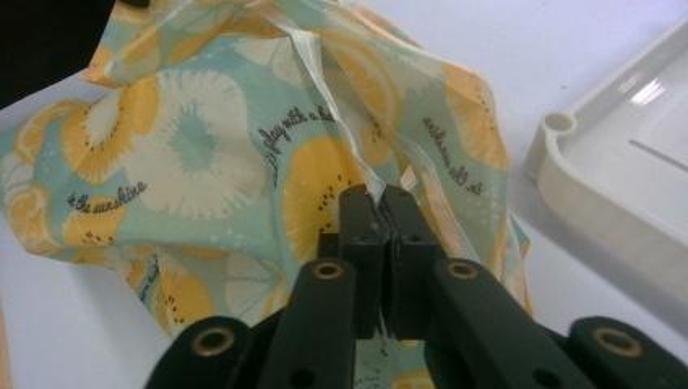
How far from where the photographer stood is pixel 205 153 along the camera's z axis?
114mm

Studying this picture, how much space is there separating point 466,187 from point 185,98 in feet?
0.296

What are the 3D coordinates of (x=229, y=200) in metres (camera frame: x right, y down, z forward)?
(-0.036, 0.002, 0.110)

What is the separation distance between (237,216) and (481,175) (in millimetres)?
72

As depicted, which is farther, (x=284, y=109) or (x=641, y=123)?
(x=641, y=123)

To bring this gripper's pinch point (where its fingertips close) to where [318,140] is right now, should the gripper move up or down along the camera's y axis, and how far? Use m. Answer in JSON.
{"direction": "up", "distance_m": 0.023}

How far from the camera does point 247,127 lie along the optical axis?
4.23 inches

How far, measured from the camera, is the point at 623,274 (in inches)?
6.61

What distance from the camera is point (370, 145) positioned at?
0.120 metres

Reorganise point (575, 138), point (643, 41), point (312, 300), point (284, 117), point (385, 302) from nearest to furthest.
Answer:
point (312, 300), point (385, 302), point (284, 117), point (575, 138), point (643, 41)

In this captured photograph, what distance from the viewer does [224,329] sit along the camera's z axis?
57 millimetres

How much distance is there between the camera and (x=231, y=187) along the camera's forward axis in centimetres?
11.1

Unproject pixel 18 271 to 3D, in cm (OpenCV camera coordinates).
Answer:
(-21.7, 5.2, 23.5)

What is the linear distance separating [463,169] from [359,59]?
5.0 centimetres

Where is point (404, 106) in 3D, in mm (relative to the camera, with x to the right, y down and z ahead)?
(20, -28, 113)

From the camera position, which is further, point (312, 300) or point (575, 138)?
point (575, 138)

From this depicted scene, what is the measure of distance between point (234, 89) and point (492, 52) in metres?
0.231

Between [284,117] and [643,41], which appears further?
[643,41]

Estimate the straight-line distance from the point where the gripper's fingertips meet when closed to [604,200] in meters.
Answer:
0.112

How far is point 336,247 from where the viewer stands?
0.089m

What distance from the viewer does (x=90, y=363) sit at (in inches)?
7.57

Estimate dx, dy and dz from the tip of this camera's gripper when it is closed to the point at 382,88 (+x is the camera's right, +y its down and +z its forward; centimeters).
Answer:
(0.4, -4.1, 0.3)

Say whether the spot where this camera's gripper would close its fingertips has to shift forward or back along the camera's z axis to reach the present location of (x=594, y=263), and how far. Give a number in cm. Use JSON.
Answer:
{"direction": "forward", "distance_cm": 6.2}

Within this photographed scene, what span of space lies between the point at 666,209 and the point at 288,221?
0.646 ft

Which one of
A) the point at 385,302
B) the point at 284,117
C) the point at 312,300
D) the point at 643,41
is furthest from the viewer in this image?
the point at 643,41

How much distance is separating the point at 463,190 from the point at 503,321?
5.2cm

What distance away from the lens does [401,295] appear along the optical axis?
0.078 m
